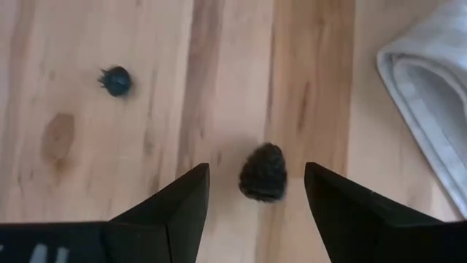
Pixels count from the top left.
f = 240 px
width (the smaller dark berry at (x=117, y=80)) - 16 mm
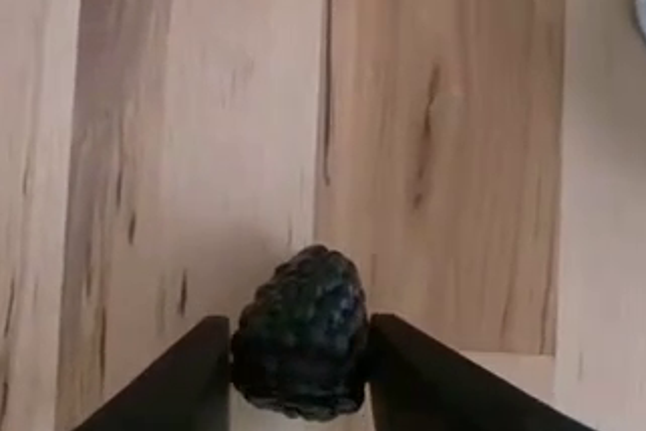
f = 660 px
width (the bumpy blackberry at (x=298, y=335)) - 20 mm
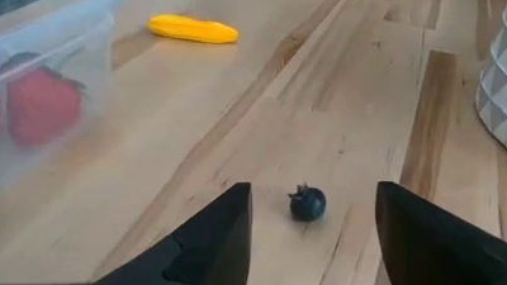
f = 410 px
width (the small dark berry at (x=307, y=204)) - 14 mm
